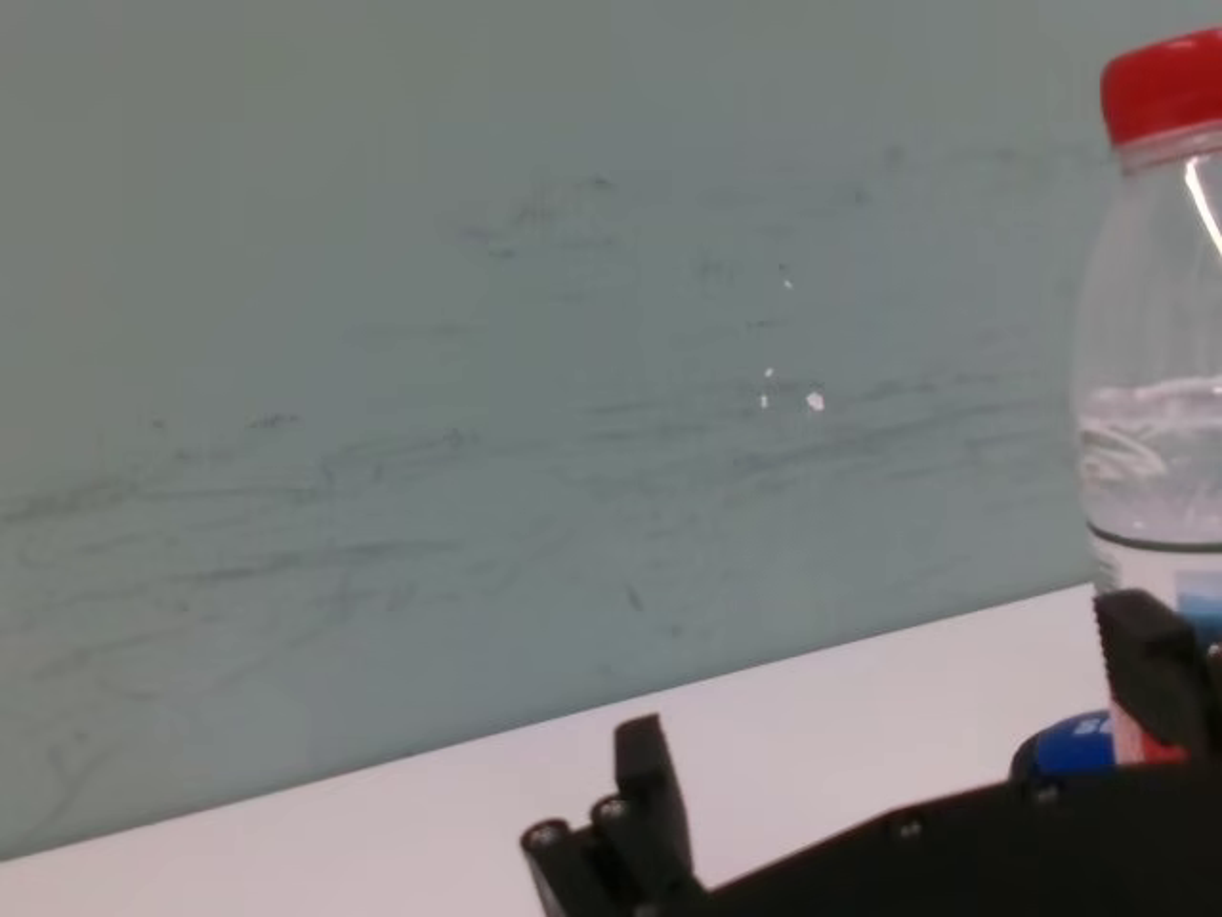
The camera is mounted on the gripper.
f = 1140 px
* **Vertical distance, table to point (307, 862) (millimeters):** 0
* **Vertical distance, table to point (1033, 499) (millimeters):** 49
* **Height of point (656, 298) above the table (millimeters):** 184
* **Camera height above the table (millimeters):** 207
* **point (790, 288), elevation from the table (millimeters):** 177
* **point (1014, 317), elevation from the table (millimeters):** 143
